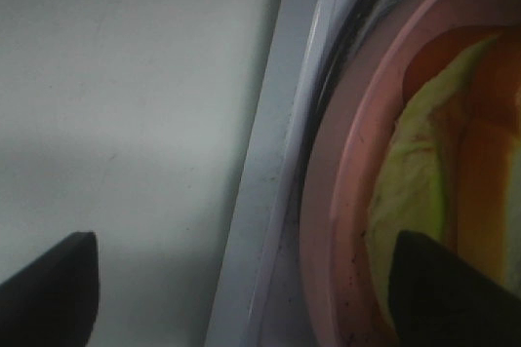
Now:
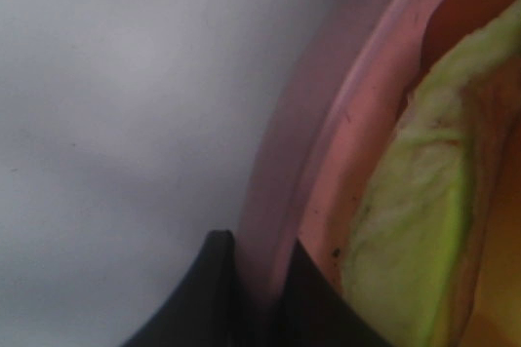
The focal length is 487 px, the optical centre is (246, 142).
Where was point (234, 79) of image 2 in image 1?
[57, 220]
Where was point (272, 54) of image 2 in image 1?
[84, 180]
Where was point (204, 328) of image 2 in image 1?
on the gripper
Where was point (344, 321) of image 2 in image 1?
on the gripper
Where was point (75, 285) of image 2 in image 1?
out of view
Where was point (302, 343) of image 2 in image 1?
on the gripper
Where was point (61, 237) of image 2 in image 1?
out of view
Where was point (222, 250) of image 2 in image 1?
on the gripper
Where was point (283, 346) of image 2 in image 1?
on the gripper
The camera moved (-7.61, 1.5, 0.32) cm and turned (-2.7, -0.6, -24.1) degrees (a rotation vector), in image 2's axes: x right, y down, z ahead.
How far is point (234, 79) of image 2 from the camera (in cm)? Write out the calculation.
Match in image 1: (57, 220)
Lens distortion: small
With the camera's turn undone = (57, 220) rotated by (2.7, 0.6, 24.1) degrees = (53, 115)
Disparity in x = 53 - 234 = -181 px
Pixels from centre = 53 - 246 = -193 px
Depth = (focal length × move right - pixels from centre × move ahead) / disparity = (487 × (-7.61) - (-193) × 0.32) / (-181) = (-3706.07 - (-61.76)) / (-181) = -3644.31 / (-181) = 20.1 cm
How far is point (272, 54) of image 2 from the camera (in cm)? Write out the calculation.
Match in image 1: (84, 180)
Lens distortion: small
With the camera's turn undone = (84, 180) rotated by (2.7, 0.6, 24.1) degrees = (93, 89)
Disparity in x = 93 - 272 = -179 px
Pixels from centre = 93 - 246 = -153 px
Depth = (focal length × move right - pixels from centre × move ahead) / disparity = (487 × (-7.61) - (-153) × 0.32) / (-179) = (-3706.07 - (-48.96)) / (-179) = -3657.11 / (-179) = 20.4 cm
